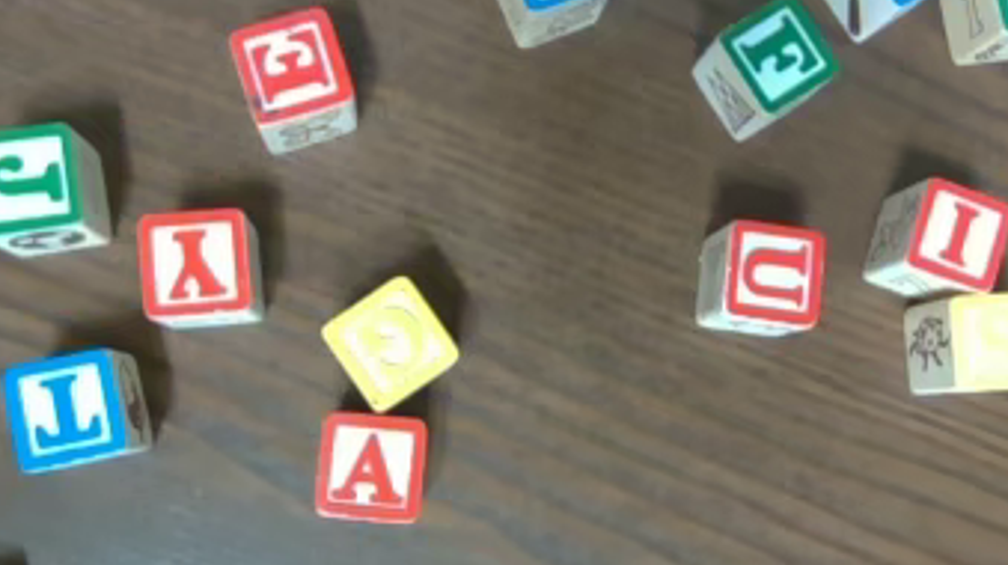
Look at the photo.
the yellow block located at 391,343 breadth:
1 inch
